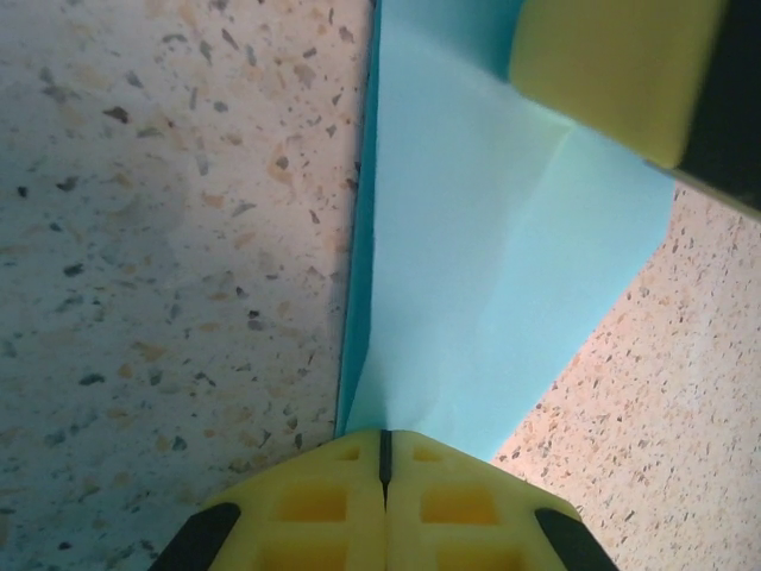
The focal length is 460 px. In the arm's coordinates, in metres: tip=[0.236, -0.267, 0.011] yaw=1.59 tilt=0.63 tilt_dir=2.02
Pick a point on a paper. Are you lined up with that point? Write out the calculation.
Paper: at (516, 220)
Going straight down, the gripper lands at: (378, 447)
Offset right in the image: about 0.036 m
Offset up in the image: about 0.044 m
Image right, in the arm's axes = (cos(yaw), sin(yaw)) = (cos(1.59), sin(1.59)) = (-0.019, 1.000)
Image up, in the arm's axes = (-sin(yaw), cos(yaw)) = (-1.000, -0.019)
Move = offset right * image right + offset up * image up = 0.036 * (-0.019, 1.000) + 0.044 * (-1.000, -0.019) = (-0.045, 0.035) m
New position = tip + move = (0.236, -0.267) + (-0.045, 0.035) = (0.191, -0.232) m
Length of the move = sqrt((-0.045)^2 + 0.035^2) = 0.057 m
Lined up (within 0.02 m)? 0.057 >= 0.02, so no
